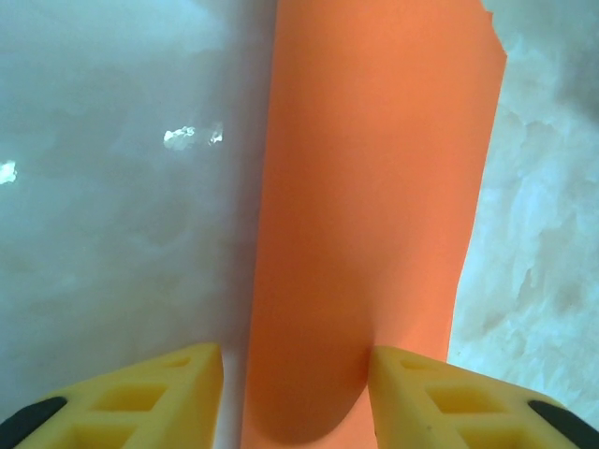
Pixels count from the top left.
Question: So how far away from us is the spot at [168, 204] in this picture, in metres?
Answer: Depth: 0.084 metres.

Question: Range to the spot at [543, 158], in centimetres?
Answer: About 14.7 centimetres from the camera.

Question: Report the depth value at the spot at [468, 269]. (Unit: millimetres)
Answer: Approximately 141 millimetres.

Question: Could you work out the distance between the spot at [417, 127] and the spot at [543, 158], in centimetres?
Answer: About 7.5 centimetres apart.

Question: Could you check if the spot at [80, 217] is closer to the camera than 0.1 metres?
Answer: yes

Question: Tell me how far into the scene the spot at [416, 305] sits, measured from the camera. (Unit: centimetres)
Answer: Roughly 12.6 centimetres from the viewpoint.

